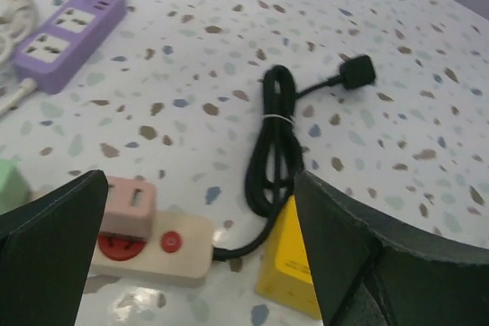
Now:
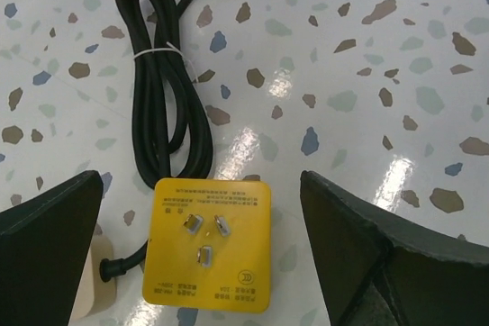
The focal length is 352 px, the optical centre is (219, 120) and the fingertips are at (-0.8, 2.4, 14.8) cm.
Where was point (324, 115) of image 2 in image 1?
[381, 206]
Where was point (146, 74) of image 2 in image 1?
[268, 130]
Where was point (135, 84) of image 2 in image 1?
[260, 133]
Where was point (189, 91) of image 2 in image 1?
[295, 153]
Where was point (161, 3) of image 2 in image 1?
[289, 90]
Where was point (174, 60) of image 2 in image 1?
[286, 129]
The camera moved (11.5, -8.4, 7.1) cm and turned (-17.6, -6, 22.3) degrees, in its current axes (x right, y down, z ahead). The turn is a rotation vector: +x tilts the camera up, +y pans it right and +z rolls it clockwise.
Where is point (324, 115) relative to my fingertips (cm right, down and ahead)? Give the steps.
Match in image 1: (381, 206)
Lens distortion: small
Corrected for the turn = (381, 206) rotated by (17.6, 6, -22.3) degrees = (428, 22)
Parallax in x = 428 - 324 = 104 px
Pixels from centre = 428 - 219 = 209 px
Depth = (focal length * move right - pixels from centre * move ahead) / parallax = (352 * 11.5 - 209 * 7.1) / 104 = (4048 - 1483.9) / 104 = 2564.1 / 104 = 24.7 cm
Right of the camera = (x - centre x) * depth / focal length = (324 - 219) * 24.7 / 352 = 7.4 cm
Down from the camera = (y - centre y) * depth / focal length = (115 - 120) * 24.7 / 352 = -0.4 cm
From the fingertips = (right, down, depth) - fingertips = (7.4, -0.4, 24.7) - (-0.8, 2.4, 14.8) = (8.2, -2.8, 9.9) cm
Between the fingers? no
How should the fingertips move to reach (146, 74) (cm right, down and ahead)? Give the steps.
Match in image 1: (268, 130)
Lens distortion: small
Corrected for the turn = (268, 130) rotated by (17.6, 6, -22.3) degrees = (287, -8)
Parallax in x = 287 - 146 = 141 px
Pixels from centre = 287 - 219 = 68 px
Depth = (focal length * move right - pixels from centre * move ahead) / parallax = (352 * 11.5 - 68 * 7.1) / 141 = (4048 - 482.8) / 141 = 3565.2 / 141 = 25.3 cm
Right of the camera = (x - centre x) * depth / focal length = (146 - 219) * 25.3 / 352 = -5.2 cm
Down from the camera = (y - centre y) * depth / focal length = (74 - 120) * 25.3 / 352 = -3.3 cm
From the fingertips = (right, down, depth) - fingertips = (-5.2, -3.3, 25.3) - (-0.8, 2.4, 14.8) = (-4.4, -5.7, 10.5) cm
Between the fingers? no
